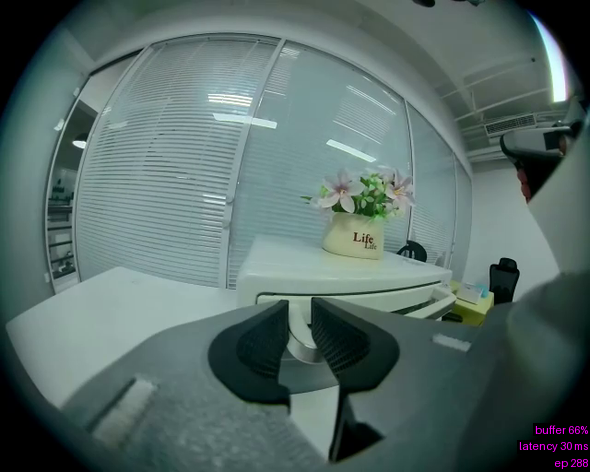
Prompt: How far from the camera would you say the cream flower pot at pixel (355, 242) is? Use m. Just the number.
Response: 0.231

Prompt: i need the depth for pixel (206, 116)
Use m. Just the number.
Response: 0.451

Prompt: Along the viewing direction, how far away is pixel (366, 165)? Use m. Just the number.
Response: 0.665

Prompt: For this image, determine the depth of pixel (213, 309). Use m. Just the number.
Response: 0.396

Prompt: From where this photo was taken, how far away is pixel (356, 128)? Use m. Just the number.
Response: 0.634

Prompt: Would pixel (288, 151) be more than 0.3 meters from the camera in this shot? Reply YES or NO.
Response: YES

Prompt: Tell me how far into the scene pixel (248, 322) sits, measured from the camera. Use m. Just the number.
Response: 0.070

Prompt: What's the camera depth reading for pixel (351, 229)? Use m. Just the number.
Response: 0.233

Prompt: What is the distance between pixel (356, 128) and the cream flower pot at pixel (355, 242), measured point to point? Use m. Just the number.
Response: 0.763

